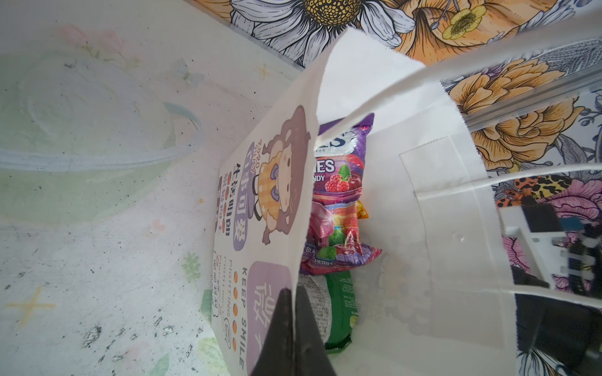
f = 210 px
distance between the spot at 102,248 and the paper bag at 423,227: 34 centimetres
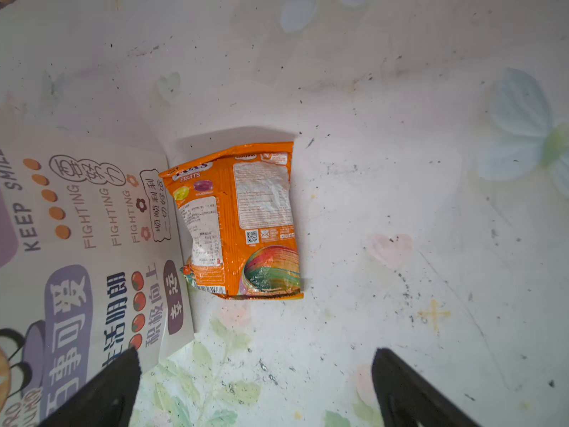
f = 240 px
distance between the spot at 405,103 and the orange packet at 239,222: 18 centimetres
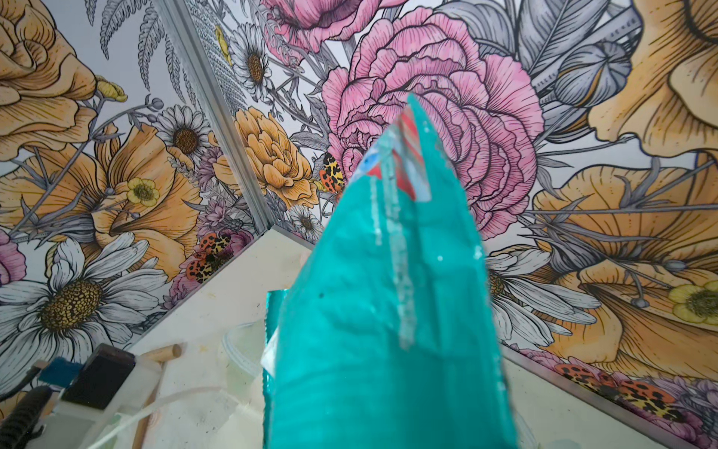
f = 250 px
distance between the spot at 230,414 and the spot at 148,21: 71 centimetres
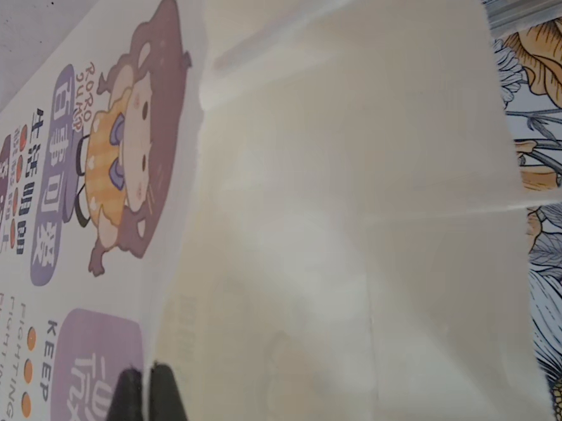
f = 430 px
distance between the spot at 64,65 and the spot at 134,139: 9 centimetres
